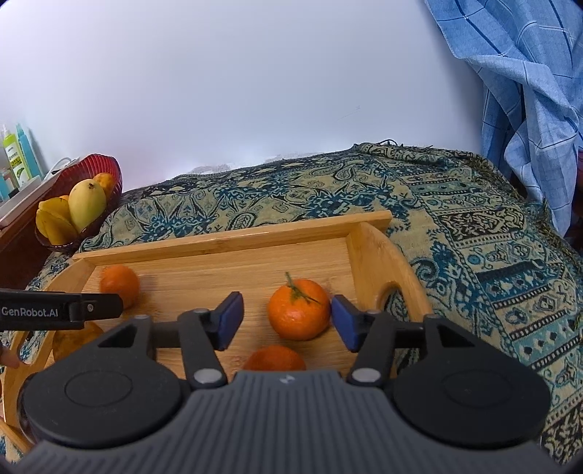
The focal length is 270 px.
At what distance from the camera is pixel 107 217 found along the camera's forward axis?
367 mm

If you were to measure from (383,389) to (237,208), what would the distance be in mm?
307

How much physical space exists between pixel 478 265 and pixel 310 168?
0.952 ft

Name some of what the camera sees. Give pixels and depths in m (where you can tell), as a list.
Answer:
- red glass bowl [109, 164]
- wooden tray [233, 237]: 0.243 m

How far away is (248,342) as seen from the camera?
0.560 feet

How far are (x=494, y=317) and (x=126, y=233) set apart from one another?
0.425 metres

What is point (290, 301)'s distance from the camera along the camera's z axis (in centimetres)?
15.6

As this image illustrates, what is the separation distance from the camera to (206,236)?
251 mm

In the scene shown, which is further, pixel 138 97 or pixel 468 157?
pixel 138 97

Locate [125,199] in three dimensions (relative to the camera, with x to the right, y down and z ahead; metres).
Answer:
(-0.324, -0.067, 0.466)

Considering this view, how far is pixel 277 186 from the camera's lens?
0.375 metres

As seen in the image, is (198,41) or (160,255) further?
(198,41)

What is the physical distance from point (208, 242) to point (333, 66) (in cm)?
41.3

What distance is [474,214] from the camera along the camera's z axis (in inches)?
9.80

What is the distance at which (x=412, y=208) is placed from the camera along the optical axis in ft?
0.903

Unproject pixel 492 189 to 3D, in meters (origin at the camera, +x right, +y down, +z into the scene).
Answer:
(0.276, -0.060, 0.290)

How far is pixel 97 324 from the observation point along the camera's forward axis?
0.644 ft

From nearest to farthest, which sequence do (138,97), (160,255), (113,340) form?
(113,340)
(160,255)
(138,97)
